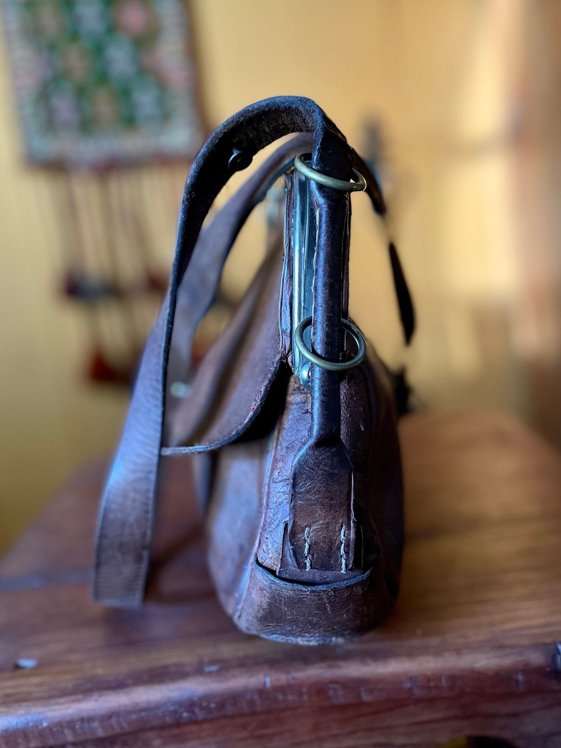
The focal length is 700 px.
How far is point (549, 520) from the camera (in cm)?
62.4
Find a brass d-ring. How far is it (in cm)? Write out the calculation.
Pixel: (324, 360)
Edge pixels: (294, 340), (364, 353)
Size in pixels = √((364 − 294)² + (353 − 340)²) = 71 px
True size ≈ 3.9 cm
Distance from the camera = focal length × true size / size in pixels = 700 × 3.9 / 71 = 38.5 cm
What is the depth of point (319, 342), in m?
0.381
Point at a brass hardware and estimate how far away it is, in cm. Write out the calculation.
Pixel: (330, 179)
Edge pixels: (294, 164), (364, 189)
Size in pixels = √((364 − 294)² + (189 − 164)²) = 74 px
True size ≈ 4.0 cm
Distance from the camera = focal length × true size / size in pixels = 700 × 4.0 / 74 = 37.8 cm
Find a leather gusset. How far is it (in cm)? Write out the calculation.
Pixel: (270, 517)
Edge pixels: (270, 636), (371, 348)
Size in pixels = √((371 − 270)² + (636 − 348)²) = 305 px
True size ≈ 18.6 cm
Distance from the camera = focal length × true size / size in pixels = 700 × 18.6 / 305 = 42.7 cm
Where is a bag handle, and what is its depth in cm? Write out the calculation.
Pixel: (150, 384)
Edge pixels: (93, 594), (284, 96)
Size in pixels = √((284 − 93)² + (594 − 96)²) = 533 px
True size ≈ 37.6 cm
Distance from the camera = focal length × true size / size in pixels = 700 × 37.6 / 533 = 49.4 cm
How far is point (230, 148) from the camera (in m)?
0.427
